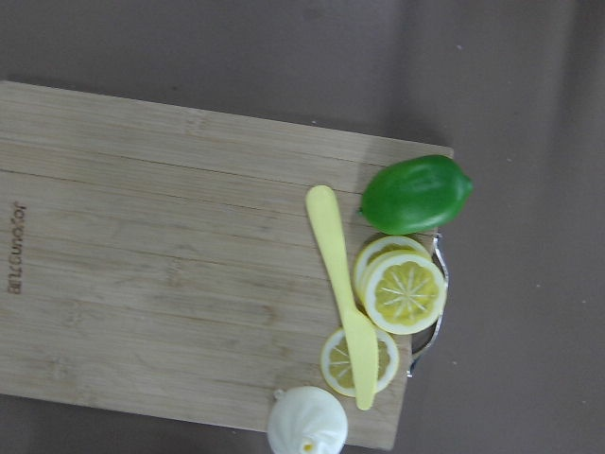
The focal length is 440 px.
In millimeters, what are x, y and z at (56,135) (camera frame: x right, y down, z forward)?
(-177, -64, 312)

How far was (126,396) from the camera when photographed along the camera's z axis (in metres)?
0.338

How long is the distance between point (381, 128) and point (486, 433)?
0.859 feet

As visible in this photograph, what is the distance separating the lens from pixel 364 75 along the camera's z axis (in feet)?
1.051

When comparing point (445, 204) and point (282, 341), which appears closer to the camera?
point (445, 204)

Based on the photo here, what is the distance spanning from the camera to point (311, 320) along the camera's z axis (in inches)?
12.98

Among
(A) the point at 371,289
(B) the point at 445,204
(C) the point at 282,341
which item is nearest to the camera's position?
(B) the point at 445,204

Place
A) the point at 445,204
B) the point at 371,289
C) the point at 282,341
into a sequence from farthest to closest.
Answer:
the point at 282,341, the point at 371,289, the point at 445,204

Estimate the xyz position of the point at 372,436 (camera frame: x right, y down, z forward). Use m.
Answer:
(0.054, 0.165, 0.341)

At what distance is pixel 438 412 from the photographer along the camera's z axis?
0.356 m

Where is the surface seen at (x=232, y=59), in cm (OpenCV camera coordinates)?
(-5.2, -12.2, 32.0)

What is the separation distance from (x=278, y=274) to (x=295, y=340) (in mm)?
53

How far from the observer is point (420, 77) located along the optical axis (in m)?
0.320

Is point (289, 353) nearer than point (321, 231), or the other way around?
point (321, 231)

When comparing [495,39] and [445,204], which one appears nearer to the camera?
[445,204]

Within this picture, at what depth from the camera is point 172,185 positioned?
31.7cm

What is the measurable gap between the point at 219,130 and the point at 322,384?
0.674ft

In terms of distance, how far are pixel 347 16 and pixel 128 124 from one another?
0.175 metres

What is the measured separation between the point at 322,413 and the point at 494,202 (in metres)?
0.202

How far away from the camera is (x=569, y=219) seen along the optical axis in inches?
13.14

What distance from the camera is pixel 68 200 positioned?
318 millimetres

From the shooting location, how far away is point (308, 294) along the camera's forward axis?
0.327m

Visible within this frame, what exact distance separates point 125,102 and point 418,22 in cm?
21.8
